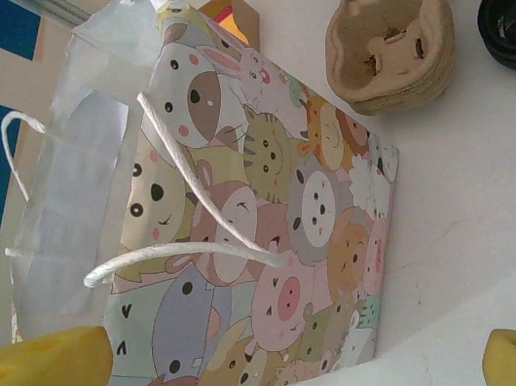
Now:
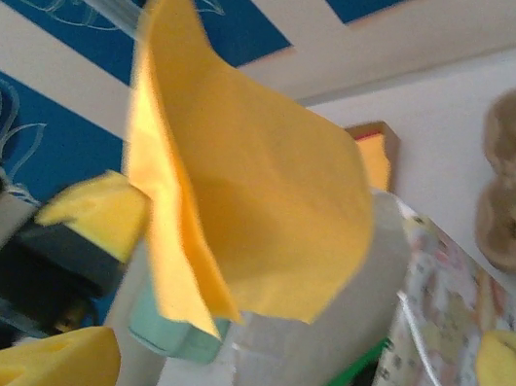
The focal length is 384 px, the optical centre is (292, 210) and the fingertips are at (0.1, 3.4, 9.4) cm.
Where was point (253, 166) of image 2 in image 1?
out of view
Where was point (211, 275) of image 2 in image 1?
out of view
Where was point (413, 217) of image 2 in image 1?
[171, 9]
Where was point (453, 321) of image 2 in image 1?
[266, 147]
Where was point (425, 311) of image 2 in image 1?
[201, 125]
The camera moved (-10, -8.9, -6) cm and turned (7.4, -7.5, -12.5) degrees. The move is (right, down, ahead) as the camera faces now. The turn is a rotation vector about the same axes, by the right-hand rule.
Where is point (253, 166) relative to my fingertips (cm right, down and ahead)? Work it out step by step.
In image 1: out of view, so can't triangulate
Depth ≈ 21.2 cm
Right of the camera = (x - centre x) * depth / focal length = (253 - 292) * 21.2 / 384 = -2.2 cm
Down from the camera = (y - centre y) * depth / focal length = (166 - 210) * 21.2 / 384 = -2.4 cm
From the fingertips = (right, down, depth) - fingertips = (-2.2, -2.4, 21.2) - (0.1, 3.4, 9.4) = (-2.3, -5.8, 11.8) cm
Between the fingers? no
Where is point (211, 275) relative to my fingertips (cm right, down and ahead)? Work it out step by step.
In image 1: out of view, so can't triangulate
Depth ≈ 19.0 cm
Right of the camera = (x - centre x) * depth / focal length = (211 - 292) * 19.0 / 384 = -4.0 cm
Down from the camera = (y - centre y) * depth / focal length = (275 - 210) * 19.0 / 384 = 3.2 cm
From the fingertips = (right, down, depth) - fingertips = (-4.0, 3.2, 19.0) - (0.1, 3.4, 9.4) = (-4.1, -0.2, 9.6) cm
Between the fingers? no
